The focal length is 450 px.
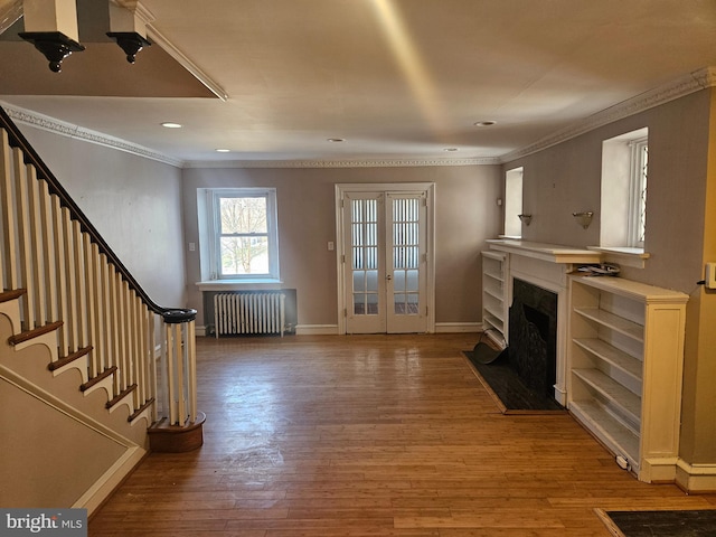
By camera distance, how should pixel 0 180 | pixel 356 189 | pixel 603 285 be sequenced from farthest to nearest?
pixel 356 189 → pixel 603 285 → pixel 0 180

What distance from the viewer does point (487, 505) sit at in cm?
259

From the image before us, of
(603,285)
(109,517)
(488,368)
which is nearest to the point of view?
(109,517)

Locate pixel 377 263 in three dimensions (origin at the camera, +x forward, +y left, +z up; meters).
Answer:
(6.46, -0.28, 0.07)

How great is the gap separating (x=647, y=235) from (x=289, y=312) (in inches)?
185

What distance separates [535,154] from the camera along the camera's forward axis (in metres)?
5.00

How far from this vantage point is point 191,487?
2.79 meters

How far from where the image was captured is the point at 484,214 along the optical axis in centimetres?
638

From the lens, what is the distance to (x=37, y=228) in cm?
219

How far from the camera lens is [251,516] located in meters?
2.51

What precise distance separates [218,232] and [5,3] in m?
5.16

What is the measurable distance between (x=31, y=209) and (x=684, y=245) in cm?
353

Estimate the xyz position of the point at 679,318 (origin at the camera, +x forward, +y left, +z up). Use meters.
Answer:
(2.68, -1.90, -0.29)

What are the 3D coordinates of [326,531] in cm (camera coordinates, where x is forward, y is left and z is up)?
(237, 17, -138)

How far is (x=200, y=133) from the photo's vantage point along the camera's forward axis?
13.9 feet

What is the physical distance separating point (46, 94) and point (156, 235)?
264cm

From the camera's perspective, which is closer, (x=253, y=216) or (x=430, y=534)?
(x=430, y=534)

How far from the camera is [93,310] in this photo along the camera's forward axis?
8.56 feet

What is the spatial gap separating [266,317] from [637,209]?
465cm

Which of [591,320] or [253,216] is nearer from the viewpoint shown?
[591,320]

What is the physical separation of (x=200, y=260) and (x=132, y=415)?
12.0ft

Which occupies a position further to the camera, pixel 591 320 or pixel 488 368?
pixel 488 368

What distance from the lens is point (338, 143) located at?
4.94 metres
